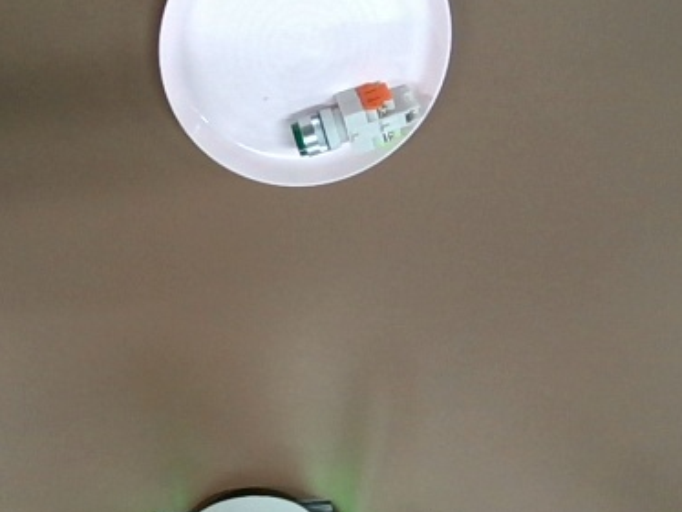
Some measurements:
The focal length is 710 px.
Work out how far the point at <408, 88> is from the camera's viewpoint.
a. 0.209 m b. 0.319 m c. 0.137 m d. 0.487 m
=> d.
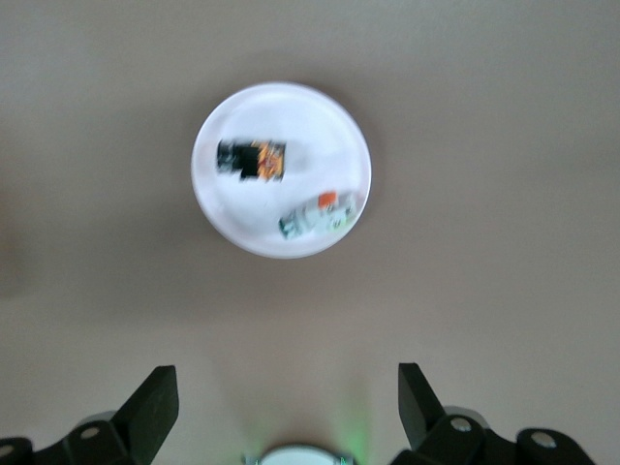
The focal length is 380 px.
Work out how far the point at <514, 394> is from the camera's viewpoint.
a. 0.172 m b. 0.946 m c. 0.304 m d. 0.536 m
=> d.
